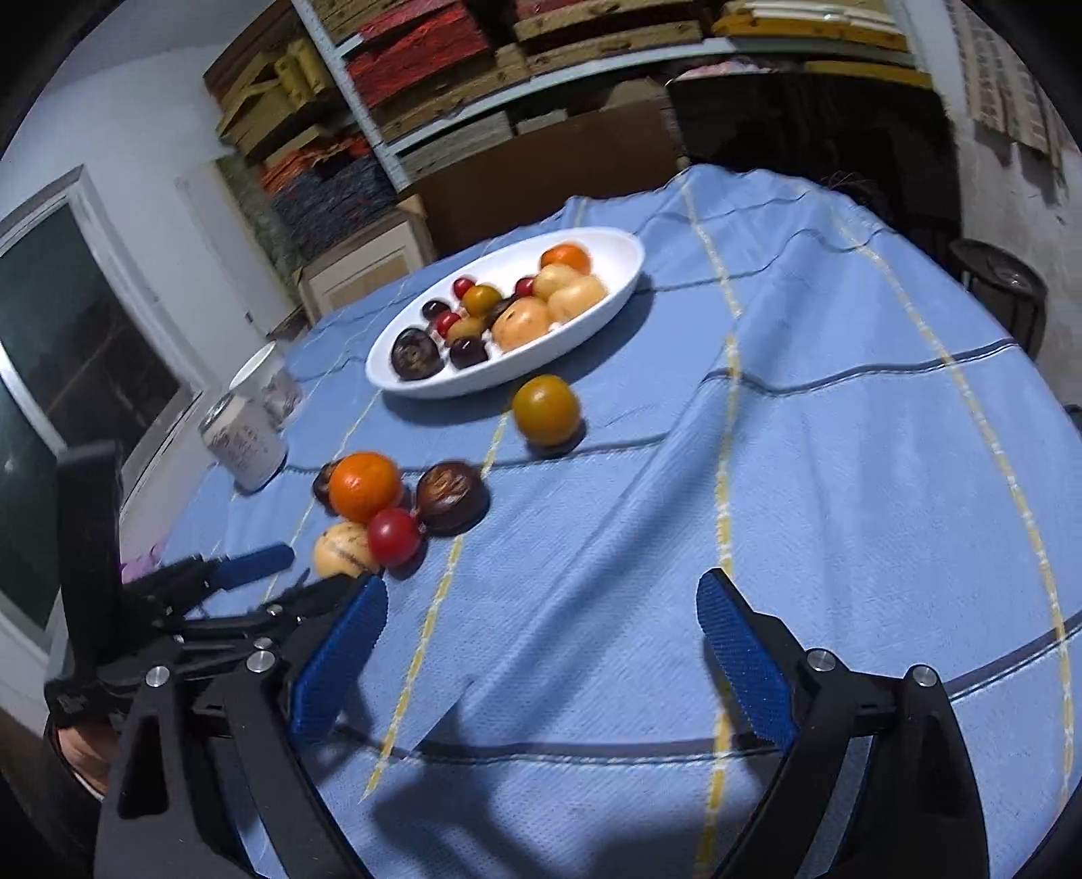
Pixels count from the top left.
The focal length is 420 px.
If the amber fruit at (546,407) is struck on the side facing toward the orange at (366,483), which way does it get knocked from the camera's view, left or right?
Right.

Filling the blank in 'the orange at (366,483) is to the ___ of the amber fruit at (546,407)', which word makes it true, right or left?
Left.

